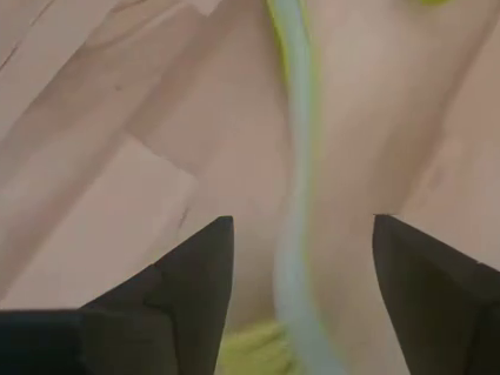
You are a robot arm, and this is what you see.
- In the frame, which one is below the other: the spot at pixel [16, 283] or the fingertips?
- the spot at pixel [16, 283]
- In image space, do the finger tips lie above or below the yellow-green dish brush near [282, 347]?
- above
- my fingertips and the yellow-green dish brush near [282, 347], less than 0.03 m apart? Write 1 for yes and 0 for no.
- 0
